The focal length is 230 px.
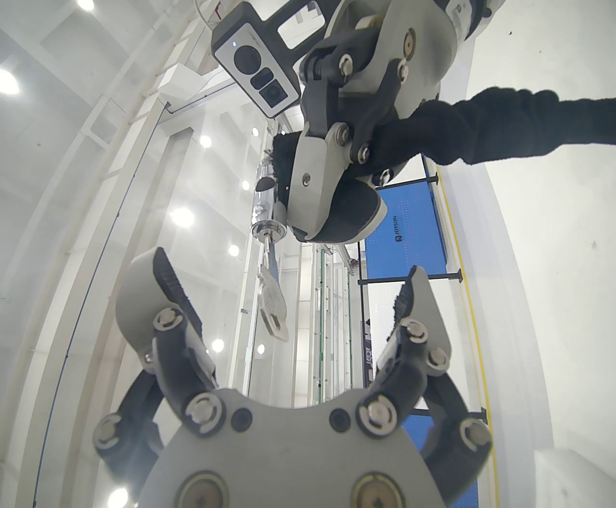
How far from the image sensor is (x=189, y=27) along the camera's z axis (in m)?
3.967

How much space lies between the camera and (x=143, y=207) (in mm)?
3166

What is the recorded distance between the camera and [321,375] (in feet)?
16.969

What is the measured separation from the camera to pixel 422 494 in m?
0.044

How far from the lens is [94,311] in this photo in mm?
2341

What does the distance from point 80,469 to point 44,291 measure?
181.3cm

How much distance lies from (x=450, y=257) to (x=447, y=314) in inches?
27.27

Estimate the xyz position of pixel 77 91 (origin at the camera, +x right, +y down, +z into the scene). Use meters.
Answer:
(-2.586, -1.985, 2.483)

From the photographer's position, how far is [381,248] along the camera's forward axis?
9.472 feet

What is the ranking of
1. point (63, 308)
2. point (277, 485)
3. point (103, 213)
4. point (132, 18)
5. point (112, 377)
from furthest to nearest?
1. point (132, 18)
2. point (103, 213)
3. point (112, 377)
4. point (63, 308)
5. point (277, 485)

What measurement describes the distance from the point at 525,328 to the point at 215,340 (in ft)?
11.667

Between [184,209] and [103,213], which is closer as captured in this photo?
[103,213]

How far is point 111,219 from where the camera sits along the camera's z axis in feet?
8.441

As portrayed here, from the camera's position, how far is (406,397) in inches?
2.53

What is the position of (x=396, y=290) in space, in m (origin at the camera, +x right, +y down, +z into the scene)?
(1.185, 0.376, 2.670)

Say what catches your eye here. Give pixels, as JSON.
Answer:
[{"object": "key", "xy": [272, 299]}]

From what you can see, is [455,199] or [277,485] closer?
[277,485]

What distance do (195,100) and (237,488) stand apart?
484.8 centimetres
